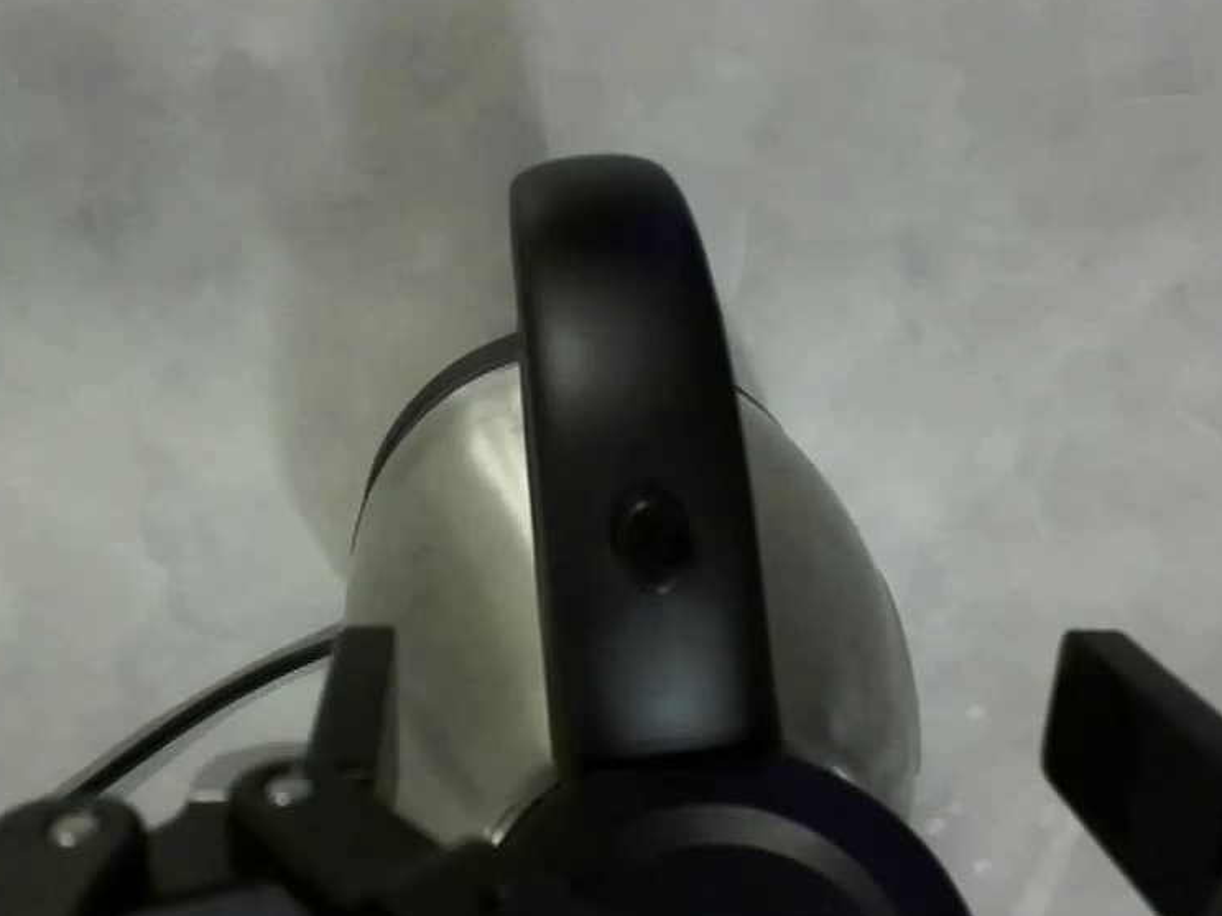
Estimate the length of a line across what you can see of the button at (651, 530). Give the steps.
Real span ~ 1.4 cm
Edges: (627, 505), (685, 567)
Apparent span = sqrt((685 - 627)**2 + (567 - 505)**2) = 85 px
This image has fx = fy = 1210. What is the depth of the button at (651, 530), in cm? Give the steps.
Distance = focal length * real span / apparent span = 1210 * 1.4 / 85 = 19.9 cm
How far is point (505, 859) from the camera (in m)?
0.097
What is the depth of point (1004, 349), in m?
0.425
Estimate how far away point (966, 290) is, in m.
0.418
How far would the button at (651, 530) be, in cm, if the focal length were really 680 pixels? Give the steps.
Distance = focal length * real span / apparent span = 680 * 1.4 / 85 = 11.2 cm
